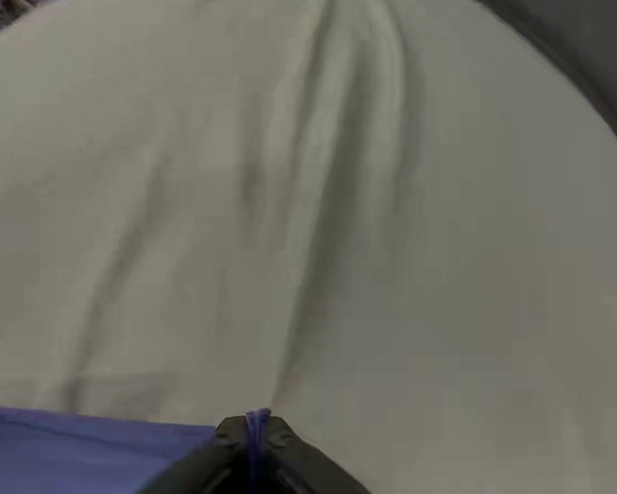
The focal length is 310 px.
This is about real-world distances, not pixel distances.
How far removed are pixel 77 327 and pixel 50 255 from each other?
0.06 metres

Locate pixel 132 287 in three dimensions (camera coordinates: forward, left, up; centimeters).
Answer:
(17.1, 11.0, -2.4)

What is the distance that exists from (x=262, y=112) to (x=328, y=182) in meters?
0.08

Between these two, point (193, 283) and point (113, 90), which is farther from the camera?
point (113, 90)

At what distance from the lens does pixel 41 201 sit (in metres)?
0.19

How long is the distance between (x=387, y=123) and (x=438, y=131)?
47 mm

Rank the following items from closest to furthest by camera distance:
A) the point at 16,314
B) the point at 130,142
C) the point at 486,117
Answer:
the point at 16,314
the point at 130,142
the point at 486,117

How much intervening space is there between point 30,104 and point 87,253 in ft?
0.91

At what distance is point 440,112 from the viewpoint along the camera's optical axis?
0.25 m

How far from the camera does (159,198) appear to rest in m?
0.19

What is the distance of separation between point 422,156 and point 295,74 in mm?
131

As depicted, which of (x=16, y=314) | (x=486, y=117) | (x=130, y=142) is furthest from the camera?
(x=486, y=117)

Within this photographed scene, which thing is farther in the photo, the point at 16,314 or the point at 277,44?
the point at 277,44

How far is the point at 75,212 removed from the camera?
185 millimetres

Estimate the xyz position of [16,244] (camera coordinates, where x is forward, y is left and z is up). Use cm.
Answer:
(17.0, 22.7, 1.0)

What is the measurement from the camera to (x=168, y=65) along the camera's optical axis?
266 millimetres

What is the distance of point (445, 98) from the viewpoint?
263 mm

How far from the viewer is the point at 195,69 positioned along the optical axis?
261mm

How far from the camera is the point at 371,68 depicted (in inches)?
10.66

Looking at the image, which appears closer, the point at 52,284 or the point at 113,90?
the point at 52,284

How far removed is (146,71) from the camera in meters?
0.26

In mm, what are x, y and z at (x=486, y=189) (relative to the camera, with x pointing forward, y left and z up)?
(228, -146, 49)

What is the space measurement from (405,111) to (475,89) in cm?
11.1
